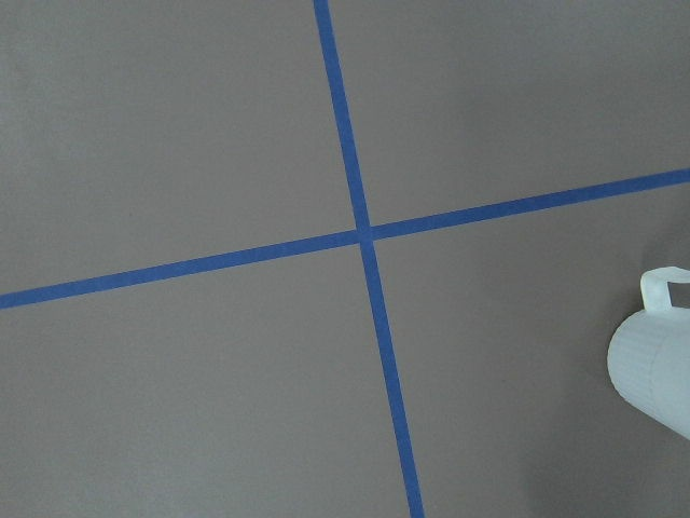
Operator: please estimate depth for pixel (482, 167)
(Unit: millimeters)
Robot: approximately 351mm
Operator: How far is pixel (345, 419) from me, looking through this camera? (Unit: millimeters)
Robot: approximately 356mm
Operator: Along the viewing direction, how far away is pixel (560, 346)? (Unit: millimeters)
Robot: approximately 357mm
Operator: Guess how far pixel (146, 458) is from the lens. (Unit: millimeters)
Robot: approximately 355mm
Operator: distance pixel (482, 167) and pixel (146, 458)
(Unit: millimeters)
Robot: approximately 313mm
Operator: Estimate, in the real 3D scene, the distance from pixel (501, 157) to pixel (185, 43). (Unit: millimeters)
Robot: approximately 232mm
